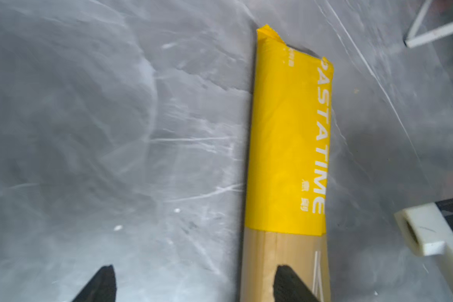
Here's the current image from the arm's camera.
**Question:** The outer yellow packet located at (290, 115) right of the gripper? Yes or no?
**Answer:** Yes

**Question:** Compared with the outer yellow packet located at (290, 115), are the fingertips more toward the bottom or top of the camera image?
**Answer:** Bottom

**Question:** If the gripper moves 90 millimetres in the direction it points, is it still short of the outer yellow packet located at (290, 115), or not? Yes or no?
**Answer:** Yes

